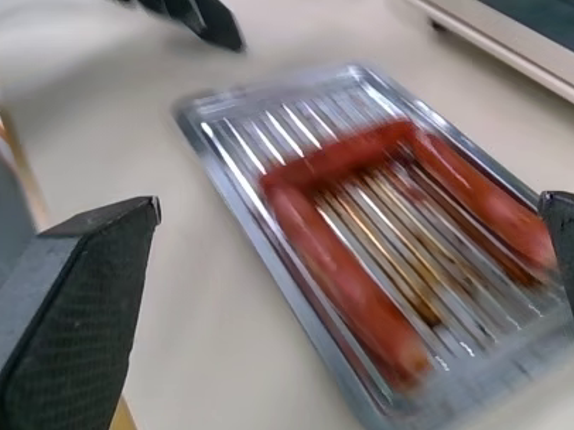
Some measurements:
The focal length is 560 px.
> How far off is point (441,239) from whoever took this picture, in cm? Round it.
26
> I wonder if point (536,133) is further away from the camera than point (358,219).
Yep
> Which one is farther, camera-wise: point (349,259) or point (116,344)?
point (349,259)
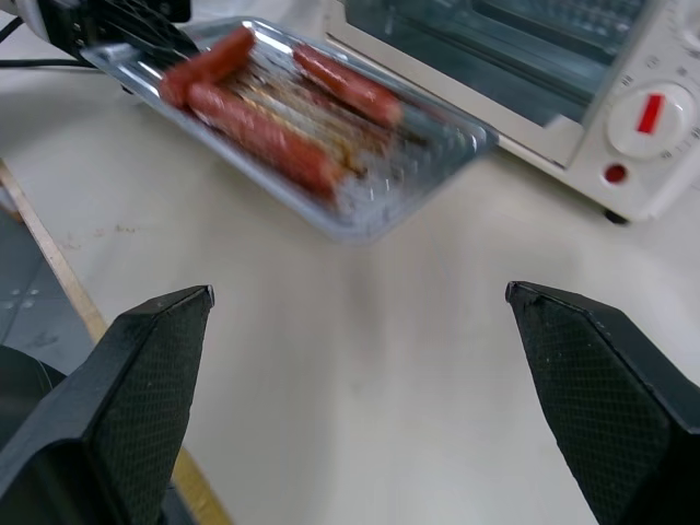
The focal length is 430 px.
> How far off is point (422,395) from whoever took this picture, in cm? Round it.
19
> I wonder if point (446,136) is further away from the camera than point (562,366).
Yep
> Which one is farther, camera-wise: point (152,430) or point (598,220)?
point (598,220)
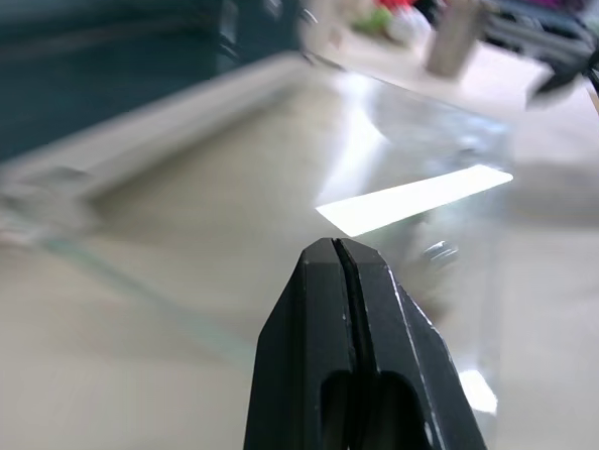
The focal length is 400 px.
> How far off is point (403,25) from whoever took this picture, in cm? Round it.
61
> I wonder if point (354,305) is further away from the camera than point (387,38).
Nope
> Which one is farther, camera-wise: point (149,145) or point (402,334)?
point (149,145)
